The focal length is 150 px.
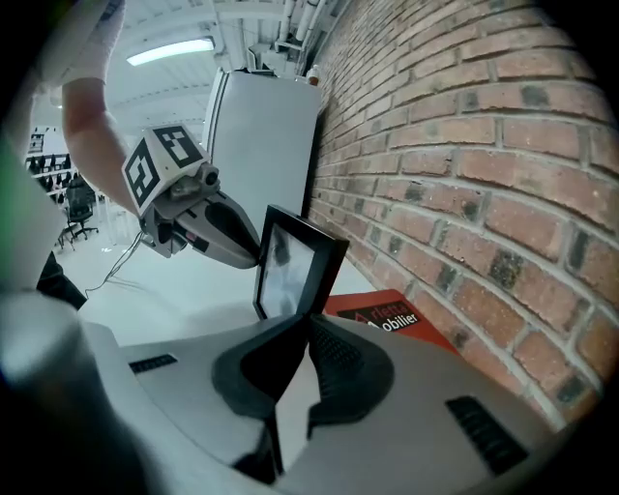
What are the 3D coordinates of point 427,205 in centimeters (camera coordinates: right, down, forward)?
(20.7, -6.9, 21.1)

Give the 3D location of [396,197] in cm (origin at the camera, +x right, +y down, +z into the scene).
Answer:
(18.7, -10.2, 28.2)

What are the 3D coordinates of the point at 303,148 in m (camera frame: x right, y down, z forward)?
(-0.034, -0.495, 0.673)

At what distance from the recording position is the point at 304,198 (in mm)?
952

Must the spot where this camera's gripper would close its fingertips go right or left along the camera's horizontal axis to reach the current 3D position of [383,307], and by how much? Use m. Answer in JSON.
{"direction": "right", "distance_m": 0.127}

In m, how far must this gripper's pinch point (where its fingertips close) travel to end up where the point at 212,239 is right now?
0.119

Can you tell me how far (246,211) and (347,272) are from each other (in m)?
0.606

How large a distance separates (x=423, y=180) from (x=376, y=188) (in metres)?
0.134

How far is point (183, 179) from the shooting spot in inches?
4.92

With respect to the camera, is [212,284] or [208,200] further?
[212,284]

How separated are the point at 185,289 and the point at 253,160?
0.649 metres

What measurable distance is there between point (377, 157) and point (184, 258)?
0.563 meters

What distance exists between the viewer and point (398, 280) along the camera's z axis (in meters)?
0.266

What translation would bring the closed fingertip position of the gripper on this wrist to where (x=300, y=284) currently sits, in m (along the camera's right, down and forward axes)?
(-0.001, -0.019, 0.015)

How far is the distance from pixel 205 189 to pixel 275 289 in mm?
150

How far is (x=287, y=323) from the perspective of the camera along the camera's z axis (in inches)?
3.70

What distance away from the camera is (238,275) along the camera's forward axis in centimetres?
29.5

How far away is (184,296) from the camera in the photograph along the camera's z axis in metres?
0.205

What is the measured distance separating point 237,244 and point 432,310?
310 mm

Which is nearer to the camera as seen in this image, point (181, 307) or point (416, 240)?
point (181, 307)

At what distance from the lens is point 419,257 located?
227 mm

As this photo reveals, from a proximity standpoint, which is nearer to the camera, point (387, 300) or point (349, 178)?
point (387, 300)

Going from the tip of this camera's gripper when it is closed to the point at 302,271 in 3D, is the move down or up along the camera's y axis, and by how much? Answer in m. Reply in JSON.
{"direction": "up", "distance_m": 0.031}

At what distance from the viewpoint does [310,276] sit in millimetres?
114

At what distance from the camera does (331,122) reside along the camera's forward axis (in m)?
0.618

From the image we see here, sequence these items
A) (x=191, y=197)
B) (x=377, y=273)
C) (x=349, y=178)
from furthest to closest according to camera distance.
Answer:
(x=349, y=178), (x=377, y=273), (x=191, y=197)

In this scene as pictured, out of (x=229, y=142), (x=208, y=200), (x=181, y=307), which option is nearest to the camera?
(x=208, y=200)
